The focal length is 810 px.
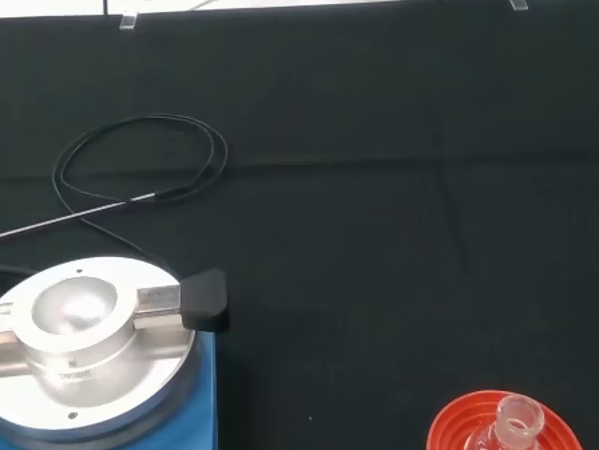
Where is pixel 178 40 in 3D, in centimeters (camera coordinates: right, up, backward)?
(-14.8, 22.6, -99.7)

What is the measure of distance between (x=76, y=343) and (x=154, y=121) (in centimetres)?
42.9

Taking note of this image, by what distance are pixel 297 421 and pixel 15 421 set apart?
19.6 cm

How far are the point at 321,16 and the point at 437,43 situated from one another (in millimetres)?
158

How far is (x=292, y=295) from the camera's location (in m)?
0.676

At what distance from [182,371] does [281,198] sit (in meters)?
0.284

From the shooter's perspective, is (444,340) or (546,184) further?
(546,184)

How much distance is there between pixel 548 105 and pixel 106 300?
0.551 m

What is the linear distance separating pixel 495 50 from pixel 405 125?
190mm

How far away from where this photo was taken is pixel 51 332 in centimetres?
49.1

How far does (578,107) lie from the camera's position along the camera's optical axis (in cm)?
86.4

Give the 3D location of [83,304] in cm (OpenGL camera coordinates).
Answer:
(-13.6, -5.0, -52.0)

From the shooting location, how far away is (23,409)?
48.8 centimetres

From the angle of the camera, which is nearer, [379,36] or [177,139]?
[177,139]

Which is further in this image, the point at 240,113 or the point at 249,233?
the point at 240,113

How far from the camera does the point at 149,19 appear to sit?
104.1 cm

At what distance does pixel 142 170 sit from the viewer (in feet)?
2.644

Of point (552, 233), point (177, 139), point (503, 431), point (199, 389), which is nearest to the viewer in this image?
point (503, 431)

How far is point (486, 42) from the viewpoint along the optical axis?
973mm

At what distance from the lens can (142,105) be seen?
89.4 centimetres

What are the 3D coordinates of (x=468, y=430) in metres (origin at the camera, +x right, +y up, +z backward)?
(0.107, -0.130, -0.525)

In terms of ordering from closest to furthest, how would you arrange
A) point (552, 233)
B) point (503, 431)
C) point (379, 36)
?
point (503, 431), point (552, 233), point (379, 36)

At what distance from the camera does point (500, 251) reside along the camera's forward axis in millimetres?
708
